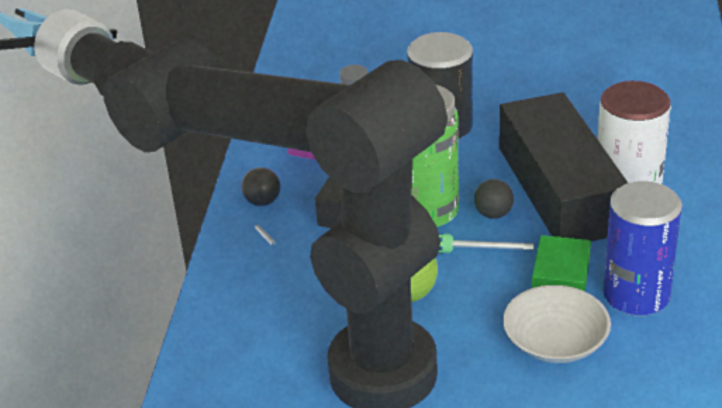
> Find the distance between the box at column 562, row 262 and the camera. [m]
1.26
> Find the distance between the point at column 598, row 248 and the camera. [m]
1.32
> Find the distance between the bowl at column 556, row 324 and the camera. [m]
1.23
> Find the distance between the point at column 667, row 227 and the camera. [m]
1.17
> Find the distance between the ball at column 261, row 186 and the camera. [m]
1.38
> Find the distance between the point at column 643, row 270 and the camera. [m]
1.20
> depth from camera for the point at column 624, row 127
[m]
1.33
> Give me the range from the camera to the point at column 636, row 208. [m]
1.18
